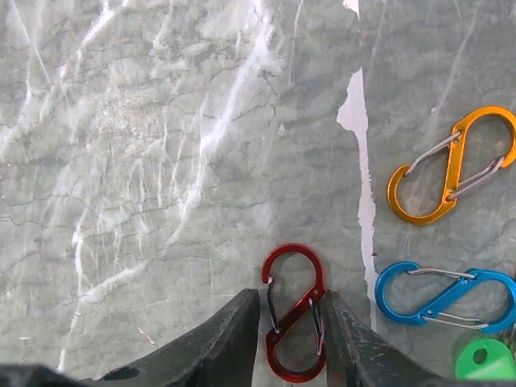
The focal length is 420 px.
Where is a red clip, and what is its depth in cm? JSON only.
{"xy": [307, 302], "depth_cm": 15.2}
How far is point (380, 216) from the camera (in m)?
0.15
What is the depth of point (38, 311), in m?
0.16
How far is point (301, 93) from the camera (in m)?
0.15
